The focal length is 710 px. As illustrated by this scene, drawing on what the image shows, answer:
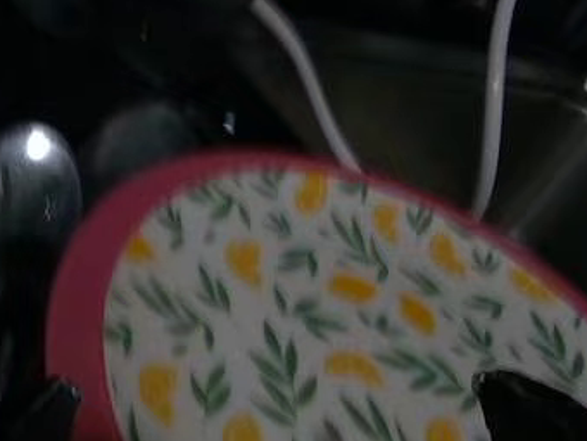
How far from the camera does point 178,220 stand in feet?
0.691

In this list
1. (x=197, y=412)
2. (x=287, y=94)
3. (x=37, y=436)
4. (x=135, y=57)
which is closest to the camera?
(x=37, y=436)

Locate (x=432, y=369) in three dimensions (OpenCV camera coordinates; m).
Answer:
(0.043, 0.046, 0.219)

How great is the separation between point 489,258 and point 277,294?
0.336 ft

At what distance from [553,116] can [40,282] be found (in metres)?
0.613

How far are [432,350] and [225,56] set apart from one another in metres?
0.209

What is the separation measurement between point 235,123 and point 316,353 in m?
0.142

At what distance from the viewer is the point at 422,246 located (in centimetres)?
27.2

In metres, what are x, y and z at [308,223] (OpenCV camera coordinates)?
(0.005, 0.002, 0.250)

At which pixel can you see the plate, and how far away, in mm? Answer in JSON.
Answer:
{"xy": [363, 369], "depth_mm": 204}

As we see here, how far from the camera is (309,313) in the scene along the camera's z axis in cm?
21.4

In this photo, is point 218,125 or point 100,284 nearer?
point 100,284

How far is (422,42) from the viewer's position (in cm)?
57.0

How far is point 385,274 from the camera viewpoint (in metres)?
0.251

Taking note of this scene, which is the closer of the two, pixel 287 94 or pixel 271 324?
pixel 271 324

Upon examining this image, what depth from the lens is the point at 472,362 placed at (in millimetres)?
229

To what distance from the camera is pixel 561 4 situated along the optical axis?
71.6 centimetres

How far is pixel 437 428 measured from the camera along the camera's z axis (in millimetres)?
198
